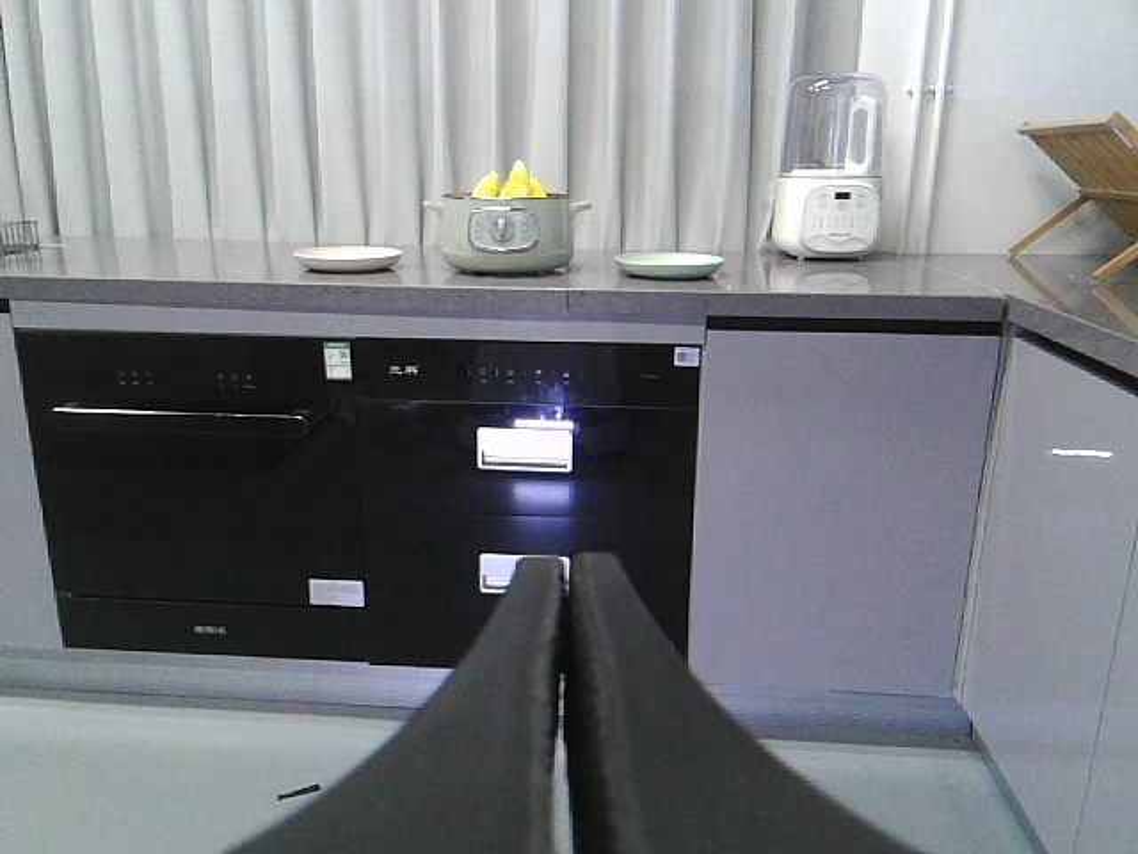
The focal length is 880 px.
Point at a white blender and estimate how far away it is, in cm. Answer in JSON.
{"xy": [829, 169], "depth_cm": 180.5}
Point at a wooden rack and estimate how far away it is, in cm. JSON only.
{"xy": [1085, 177], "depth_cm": 178.8}
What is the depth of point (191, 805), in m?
1.447
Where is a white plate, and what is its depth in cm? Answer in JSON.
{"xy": [347, 257], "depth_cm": 159.9}
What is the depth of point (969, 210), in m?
1.941
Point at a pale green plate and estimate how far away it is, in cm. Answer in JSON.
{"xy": [673, 264], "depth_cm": 149.8}
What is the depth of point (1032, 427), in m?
1.294
